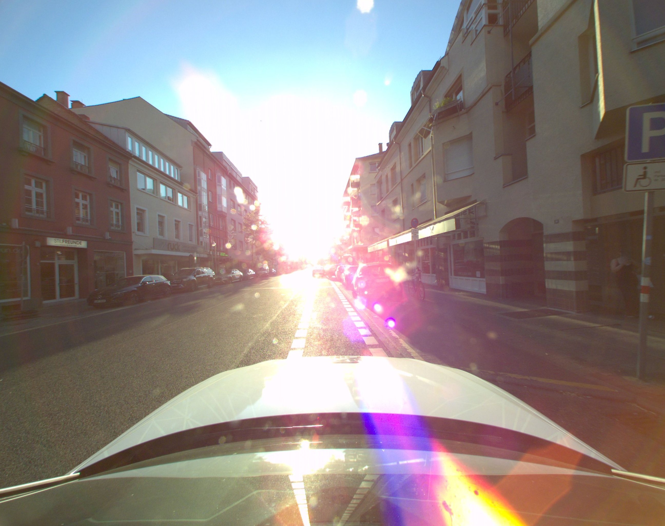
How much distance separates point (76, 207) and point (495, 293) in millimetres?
21660

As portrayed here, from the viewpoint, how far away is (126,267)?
1756 cm

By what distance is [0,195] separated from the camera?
1081 cm

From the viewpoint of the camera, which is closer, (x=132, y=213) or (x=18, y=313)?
(x=18, y=313)

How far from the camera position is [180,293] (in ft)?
58.3

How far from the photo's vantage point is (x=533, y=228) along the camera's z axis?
355 inches

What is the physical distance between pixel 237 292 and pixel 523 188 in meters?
14.7

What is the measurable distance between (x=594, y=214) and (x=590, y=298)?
3742 mm

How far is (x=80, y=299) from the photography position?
47.3ft

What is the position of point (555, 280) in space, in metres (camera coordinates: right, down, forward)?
(5.89, 0.50, 6.71)

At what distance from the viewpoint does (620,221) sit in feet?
20.9

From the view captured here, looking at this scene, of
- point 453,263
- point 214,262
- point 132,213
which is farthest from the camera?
point 214,262

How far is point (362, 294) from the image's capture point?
31.4 ft

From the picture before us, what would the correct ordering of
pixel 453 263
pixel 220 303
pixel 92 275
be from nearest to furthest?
1. pixel 220 303
2. pixel 453 263
3. pixel 92 275

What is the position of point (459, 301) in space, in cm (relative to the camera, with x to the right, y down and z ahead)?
(437, 140, 889)

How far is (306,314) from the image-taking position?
781 centimetres

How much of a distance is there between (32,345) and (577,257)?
1292 cm

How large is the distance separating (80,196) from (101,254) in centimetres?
397

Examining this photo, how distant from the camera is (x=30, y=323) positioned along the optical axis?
9.00m

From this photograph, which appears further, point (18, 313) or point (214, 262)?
point (214, 262)

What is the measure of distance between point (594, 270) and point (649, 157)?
584 cm

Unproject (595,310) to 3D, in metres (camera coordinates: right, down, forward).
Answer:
(6.57, 1.23, 6.33)

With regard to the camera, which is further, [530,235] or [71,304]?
[71,304]
